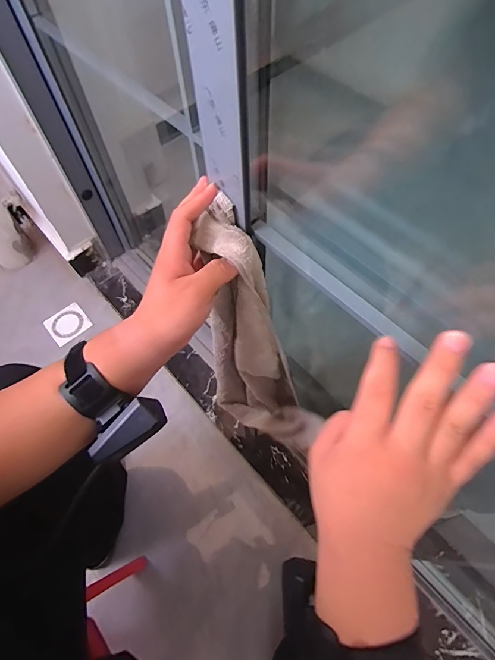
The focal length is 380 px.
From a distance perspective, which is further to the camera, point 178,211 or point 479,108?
point 479,108

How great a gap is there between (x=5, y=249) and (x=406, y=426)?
120.4 cm

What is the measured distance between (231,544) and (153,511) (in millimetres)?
184

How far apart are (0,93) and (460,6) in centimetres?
227.5

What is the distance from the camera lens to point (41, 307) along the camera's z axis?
1.039 m

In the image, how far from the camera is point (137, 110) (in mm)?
1101

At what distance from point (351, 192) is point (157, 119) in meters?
1.066

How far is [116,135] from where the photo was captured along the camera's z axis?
112.2cm

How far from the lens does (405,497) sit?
24.2 cm

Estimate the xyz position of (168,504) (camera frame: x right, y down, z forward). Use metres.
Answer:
(-0.169, 0.374, 0.825)

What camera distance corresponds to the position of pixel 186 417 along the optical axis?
0.895 metres

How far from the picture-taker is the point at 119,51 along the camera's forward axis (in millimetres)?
898

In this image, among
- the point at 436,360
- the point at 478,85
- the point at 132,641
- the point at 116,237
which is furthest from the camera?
the point at 478,85

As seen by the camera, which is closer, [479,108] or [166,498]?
[166,498]

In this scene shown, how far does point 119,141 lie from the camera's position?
114.1 centimetres

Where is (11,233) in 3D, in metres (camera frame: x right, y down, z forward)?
(-0.669, -0.273, 1.092)

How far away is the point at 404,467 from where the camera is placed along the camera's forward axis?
242mm

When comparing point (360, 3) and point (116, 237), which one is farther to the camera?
point (360, 3)

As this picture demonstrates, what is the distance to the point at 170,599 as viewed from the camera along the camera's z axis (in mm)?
725

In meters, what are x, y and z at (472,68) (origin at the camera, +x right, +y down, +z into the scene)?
(1.189, -1.384, 2.032)

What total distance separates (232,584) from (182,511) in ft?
0.569

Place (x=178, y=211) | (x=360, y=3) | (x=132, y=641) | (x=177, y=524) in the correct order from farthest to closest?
(x=360, y=3), (x=177, y=524), (x=132, y=641), (x=178, y=211)

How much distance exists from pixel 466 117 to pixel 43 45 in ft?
7.475
